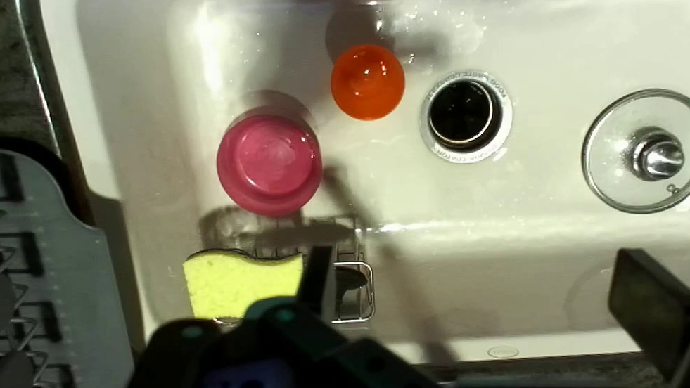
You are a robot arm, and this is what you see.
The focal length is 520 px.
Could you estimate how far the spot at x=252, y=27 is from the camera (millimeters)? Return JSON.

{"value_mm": 595}

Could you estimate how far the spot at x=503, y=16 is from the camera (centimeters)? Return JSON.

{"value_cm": 58.7}

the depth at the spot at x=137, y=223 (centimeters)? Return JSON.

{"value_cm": 50.3}

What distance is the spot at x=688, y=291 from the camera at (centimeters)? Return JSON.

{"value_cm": 12.4}

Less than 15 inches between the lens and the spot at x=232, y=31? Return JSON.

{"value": false}

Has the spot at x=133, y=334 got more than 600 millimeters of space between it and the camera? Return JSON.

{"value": false}

